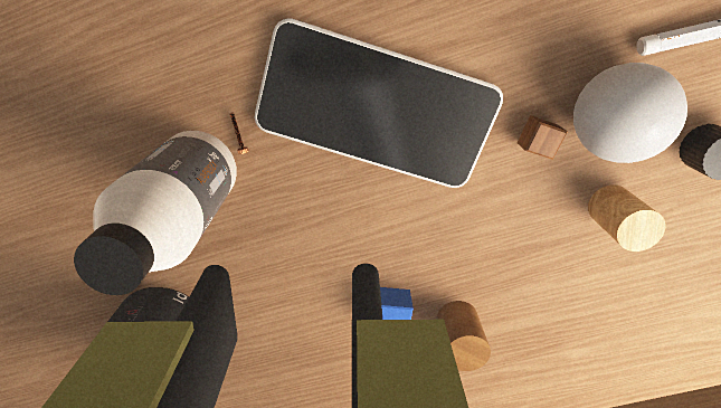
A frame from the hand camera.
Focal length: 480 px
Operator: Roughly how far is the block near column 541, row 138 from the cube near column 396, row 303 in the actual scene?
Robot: 14.9 cm.
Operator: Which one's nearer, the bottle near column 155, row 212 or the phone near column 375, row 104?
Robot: The bottle.
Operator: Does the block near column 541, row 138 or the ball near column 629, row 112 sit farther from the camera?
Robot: The block.
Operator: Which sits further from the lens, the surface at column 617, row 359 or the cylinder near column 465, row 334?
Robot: The surface at column 617, row 359.
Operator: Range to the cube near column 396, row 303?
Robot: 34.5 cm.
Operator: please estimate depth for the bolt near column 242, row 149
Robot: 31.4 cm.
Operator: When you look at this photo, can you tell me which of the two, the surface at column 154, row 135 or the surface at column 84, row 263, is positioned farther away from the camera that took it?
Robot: The surface at column 154, row 135.
